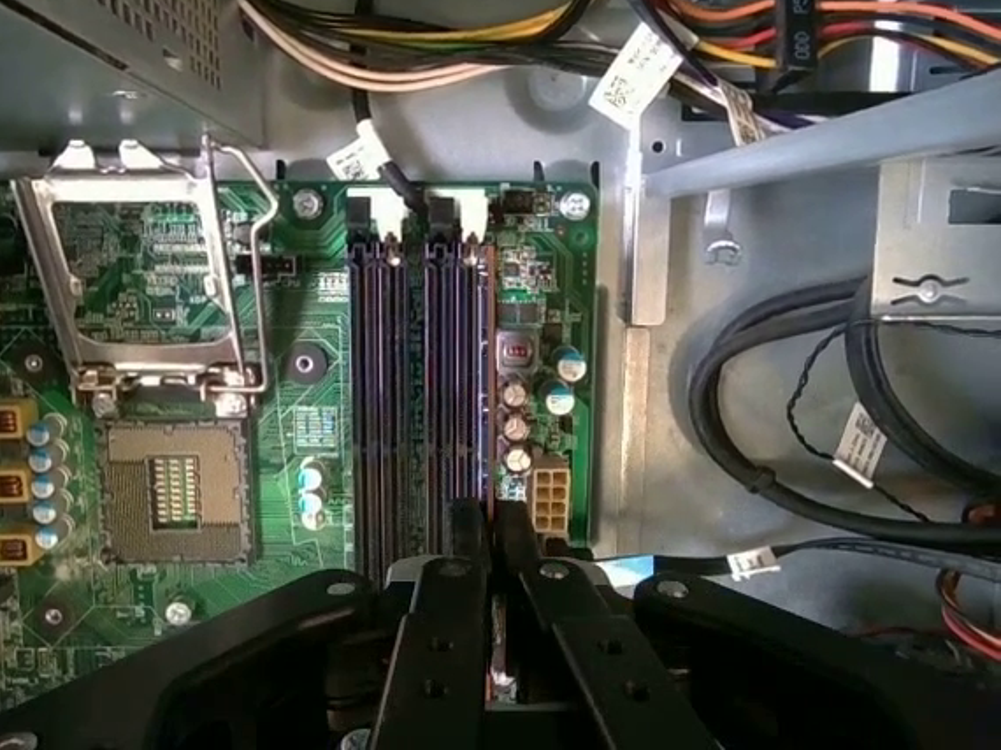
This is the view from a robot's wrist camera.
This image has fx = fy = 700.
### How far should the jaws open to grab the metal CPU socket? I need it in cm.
3.9

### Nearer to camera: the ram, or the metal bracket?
metal bracket

